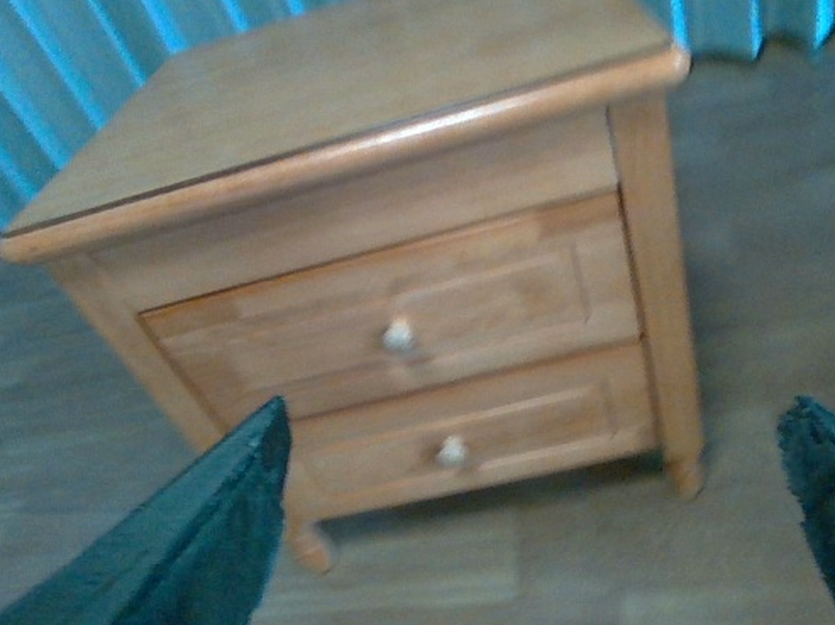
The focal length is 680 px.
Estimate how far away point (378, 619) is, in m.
0.688
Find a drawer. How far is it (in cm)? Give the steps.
Location: (498, 295)
Edges: (179, 370), (628, 265)
Apparent span = sqrt((628 - 179)^2 + (370 - 265)^2) = 461 px
Physical span: about 36.9 cm
Depth = focal length * physical span / apparent span = 680 * 36.9 / 461 = 54.4 cm
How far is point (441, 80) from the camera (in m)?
0.476
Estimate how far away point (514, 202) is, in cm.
46.8
